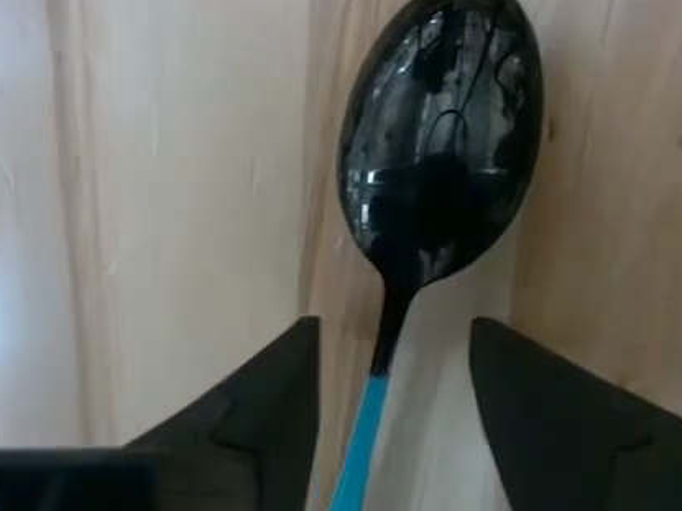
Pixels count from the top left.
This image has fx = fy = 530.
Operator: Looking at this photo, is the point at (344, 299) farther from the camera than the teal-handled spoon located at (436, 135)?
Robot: Yes.
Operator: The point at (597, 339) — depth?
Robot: 10.0cm.
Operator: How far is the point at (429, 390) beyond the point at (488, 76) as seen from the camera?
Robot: 2.8cm.
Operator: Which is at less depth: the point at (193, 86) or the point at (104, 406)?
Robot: The point at (193, 86).
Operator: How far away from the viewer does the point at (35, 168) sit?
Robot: 11.5cm.
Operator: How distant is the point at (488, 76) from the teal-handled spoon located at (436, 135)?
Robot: 1.2cm.
